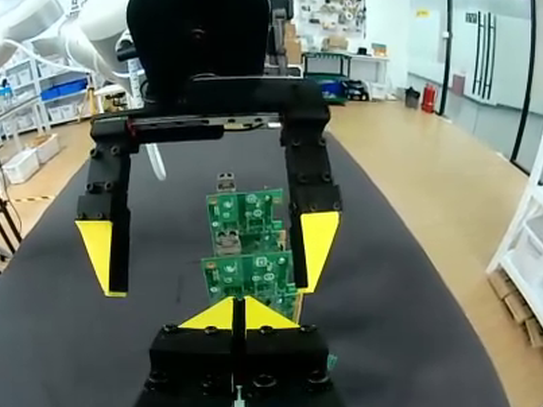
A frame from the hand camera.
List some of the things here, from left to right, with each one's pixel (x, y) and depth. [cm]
1. white storage bin: [24, 165]; 235.3 cm
2. white storage bin: [49, 148]; 276.4 cm
3. green circuit board: [251, 256]; 18.1 cm
4. cardboard box: [294, 49]; 335.2 cm
5. cardboard box: [330, 43]; 389.5 cm
6. red fire extinguisher: [430, 92]; 353.2 cm

